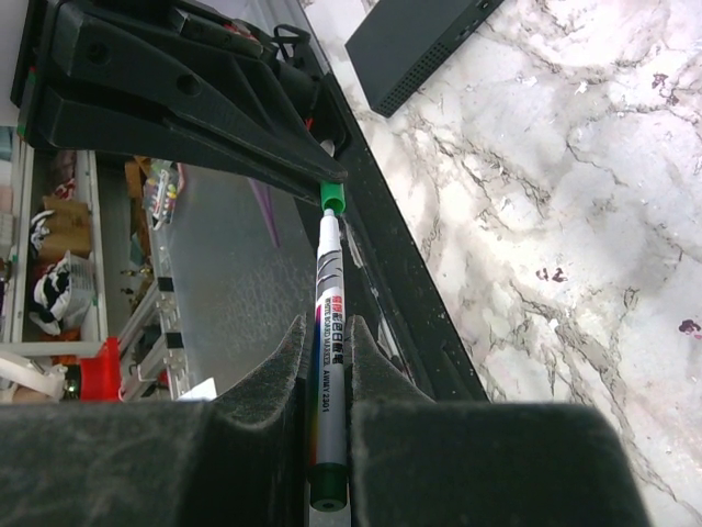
Query: I need to know: is the spot at pixel (467, 289) nearer the camera than the marker @ (331, 280) is? Reply YES or NO.
Result: NO
Query: Out of the spot at pixel (676, 392) and the spot at pixel (586, 228), which is closer in?
Result: the spot at pixel (676, 392)
Query: If I'm looking through this camera, how far away is the spot at pixel (204, 114)? [millimetres] Roughly is fine.
Result: 179 mm
Query: Calculate the distance from the marker @ (331, 280) to the spot at pixel (204, 114). [millimetres] Roughly is fine.
Result: 91 mm
